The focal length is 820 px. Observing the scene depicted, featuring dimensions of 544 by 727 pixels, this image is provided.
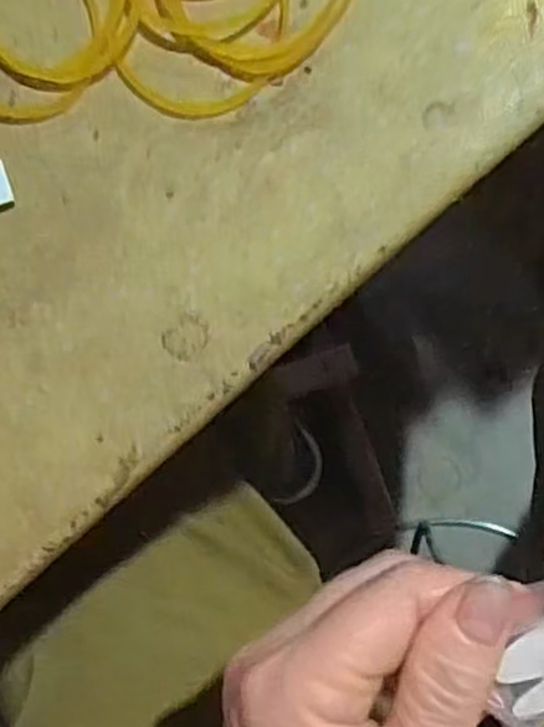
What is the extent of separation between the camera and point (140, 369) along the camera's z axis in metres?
0.218

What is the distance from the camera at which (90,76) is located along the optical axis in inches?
8.95

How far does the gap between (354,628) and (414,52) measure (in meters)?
0.145

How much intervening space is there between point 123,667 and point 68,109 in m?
0.201

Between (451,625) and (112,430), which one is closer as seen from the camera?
(451,625)

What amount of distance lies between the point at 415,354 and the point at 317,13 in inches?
29.92

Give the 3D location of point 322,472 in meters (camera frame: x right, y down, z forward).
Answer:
(0.049, 0.108, 0.791)

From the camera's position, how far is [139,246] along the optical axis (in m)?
0.222

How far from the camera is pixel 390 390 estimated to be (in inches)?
37.79

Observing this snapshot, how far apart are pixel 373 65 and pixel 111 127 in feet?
0.229

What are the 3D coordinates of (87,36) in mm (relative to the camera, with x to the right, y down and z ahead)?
(-49, -85, 228)

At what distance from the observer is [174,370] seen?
0.715 ft

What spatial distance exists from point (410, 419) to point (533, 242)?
0.238 metres

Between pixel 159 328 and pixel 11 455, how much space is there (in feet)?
0.176

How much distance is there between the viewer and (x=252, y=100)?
0.727ft

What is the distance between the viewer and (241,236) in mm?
218

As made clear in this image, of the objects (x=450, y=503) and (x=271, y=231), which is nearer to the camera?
(x=271, y=231)

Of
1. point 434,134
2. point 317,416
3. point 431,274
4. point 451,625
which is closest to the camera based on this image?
point 451,625

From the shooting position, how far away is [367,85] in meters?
0.217

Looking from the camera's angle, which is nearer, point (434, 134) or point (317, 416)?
point (434, 134)

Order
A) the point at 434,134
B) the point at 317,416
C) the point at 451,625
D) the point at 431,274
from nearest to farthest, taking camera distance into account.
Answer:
the point at 451,625 < the point at 434,134 < the point at 317,416 < the point at 431,274

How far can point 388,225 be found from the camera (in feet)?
0.703

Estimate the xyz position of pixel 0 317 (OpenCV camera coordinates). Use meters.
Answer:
(-0.074, -0.012, 0.226)
